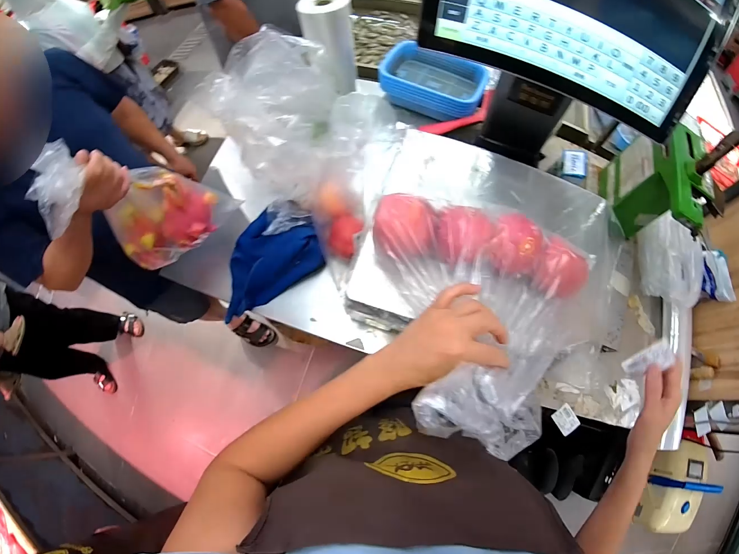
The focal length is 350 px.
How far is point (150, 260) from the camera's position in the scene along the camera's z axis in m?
0.50

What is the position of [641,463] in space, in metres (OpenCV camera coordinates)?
(0.286, 0.191, 0.237)

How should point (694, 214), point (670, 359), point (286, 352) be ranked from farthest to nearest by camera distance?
point (286, 352)
point (694, 214)
point (670, 359)

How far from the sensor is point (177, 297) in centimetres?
78.2

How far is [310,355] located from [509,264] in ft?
3.67

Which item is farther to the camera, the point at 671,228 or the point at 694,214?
the point at 671,228

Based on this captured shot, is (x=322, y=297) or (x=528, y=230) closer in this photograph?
(x=528, y=230)

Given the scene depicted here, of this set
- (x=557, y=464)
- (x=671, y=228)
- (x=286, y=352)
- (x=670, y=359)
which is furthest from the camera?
(x=286, y=352)

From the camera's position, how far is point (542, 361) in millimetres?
331

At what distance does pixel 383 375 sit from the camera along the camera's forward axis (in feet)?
1.08

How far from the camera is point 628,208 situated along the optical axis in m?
0.49

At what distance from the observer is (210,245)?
666 millimetres

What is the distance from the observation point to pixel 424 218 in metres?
0.39

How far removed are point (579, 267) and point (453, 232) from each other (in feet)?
0.56

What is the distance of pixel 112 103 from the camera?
0.51 metres

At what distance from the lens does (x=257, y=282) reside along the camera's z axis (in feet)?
1.88

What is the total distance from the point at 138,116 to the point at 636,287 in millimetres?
1159

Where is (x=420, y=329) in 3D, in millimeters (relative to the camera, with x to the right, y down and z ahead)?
(52, 53, 348)

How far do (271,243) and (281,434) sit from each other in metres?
0.38

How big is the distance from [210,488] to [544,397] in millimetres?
536

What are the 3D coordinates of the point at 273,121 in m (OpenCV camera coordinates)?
(-0.136, -0.221, 0.441)

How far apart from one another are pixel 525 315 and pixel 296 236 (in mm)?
400

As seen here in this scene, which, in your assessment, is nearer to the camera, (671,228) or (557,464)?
(671,228)
